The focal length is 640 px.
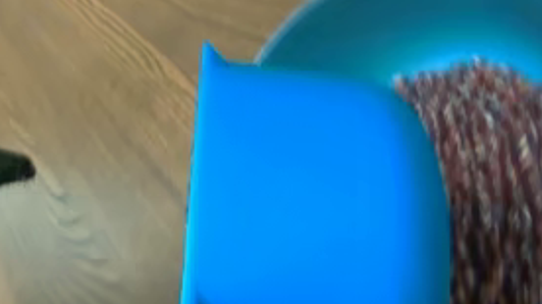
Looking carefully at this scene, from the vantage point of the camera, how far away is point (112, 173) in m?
0.53

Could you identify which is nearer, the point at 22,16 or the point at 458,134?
the point at 458,134

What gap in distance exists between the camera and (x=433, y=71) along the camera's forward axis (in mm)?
302

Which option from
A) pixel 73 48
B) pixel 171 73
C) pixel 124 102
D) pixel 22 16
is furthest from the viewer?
pixel 22 16

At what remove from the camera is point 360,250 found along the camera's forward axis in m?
0.10

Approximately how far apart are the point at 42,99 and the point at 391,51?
1.503ft

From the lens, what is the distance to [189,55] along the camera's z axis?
0.50 metres

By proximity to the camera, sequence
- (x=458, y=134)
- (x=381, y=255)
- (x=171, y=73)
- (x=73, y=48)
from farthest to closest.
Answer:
(x=73, y=48), (x=171, y=73), (x=458, y=134), (x=381, y=255)

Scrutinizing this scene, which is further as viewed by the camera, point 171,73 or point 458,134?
point 171,73

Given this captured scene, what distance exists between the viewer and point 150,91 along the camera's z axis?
0.53 m

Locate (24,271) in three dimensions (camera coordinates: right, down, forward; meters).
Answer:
(-0.239, 0.116, 0.590)

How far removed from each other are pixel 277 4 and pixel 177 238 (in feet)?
0.59

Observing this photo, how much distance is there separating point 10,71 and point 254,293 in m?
0.71

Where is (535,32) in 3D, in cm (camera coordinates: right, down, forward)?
(9.9, -4.5, 25.6)

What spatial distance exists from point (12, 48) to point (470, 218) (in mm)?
636

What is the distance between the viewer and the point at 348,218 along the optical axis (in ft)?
0.34

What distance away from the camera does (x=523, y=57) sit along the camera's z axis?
274mm

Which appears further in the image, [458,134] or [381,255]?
[458,134]

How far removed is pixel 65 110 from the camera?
0.61 m

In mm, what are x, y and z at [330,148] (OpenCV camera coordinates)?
(10, -1, 109)

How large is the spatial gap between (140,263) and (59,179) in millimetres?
164

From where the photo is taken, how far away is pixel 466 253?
26.2 cm
